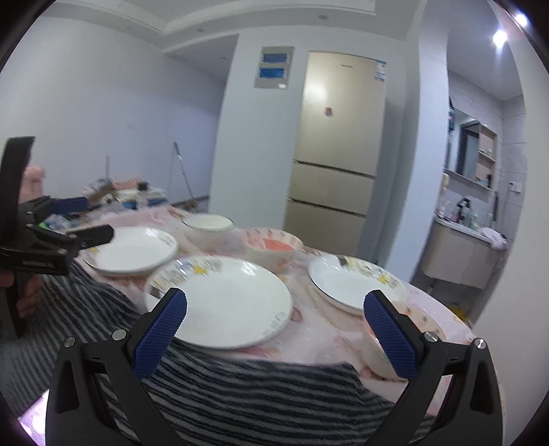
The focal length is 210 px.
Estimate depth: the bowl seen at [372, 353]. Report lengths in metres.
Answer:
Maybe 0.178 metres.
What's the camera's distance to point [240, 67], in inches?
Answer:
Depth: 65.0 inches.
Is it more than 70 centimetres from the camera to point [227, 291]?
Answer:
nope
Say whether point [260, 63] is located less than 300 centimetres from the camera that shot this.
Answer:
yep
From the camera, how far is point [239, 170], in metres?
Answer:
Roughly 1.959 metres.
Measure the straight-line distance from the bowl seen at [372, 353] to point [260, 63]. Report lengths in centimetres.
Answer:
They're about 225.6 centimetres apart.
